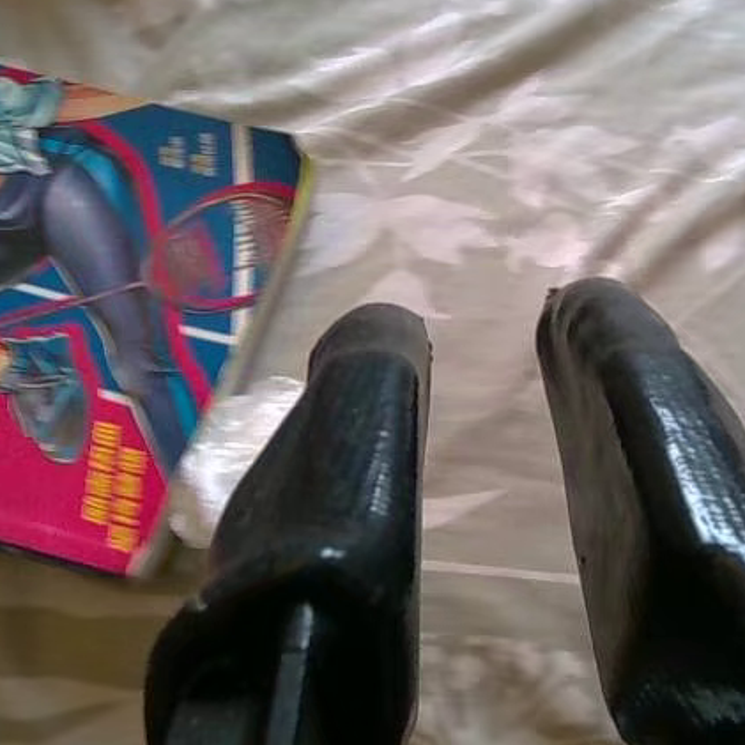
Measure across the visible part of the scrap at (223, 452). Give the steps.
Physical size ≈ 5.6 cm
Opposite edges: (175, 530), (271, 377)
Apparent size = sqrt((271 - 175)^2 + (530 - 377)^2) = 181 px
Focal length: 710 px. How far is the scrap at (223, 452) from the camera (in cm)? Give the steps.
Depth = focal length * physical size / apparent size = 710 * 5.6 / 181 = 22.0 cm
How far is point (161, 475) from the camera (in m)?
0.208
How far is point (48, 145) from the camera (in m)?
0.244
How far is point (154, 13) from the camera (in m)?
0.290
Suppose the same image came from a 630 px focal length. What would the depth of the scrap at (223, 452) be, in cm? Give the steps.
Depth = focal length * physical size / apparent size = 630 * 5.6 / 181 = 19.5 cm
